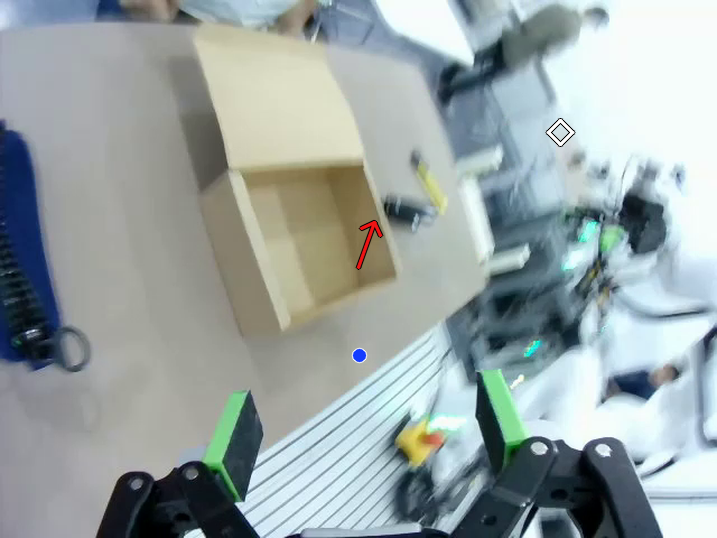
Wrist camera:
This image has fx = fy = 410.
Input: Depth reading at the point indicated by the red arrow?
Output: Roughly 60.5cm.
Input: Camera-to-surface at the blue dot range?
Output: 63.4cm.
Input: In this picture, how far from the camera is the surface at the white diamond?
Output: Approximately 232.2cm.
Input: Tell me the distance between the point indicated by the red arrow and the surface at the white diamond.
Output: I'd say 231.2cm.
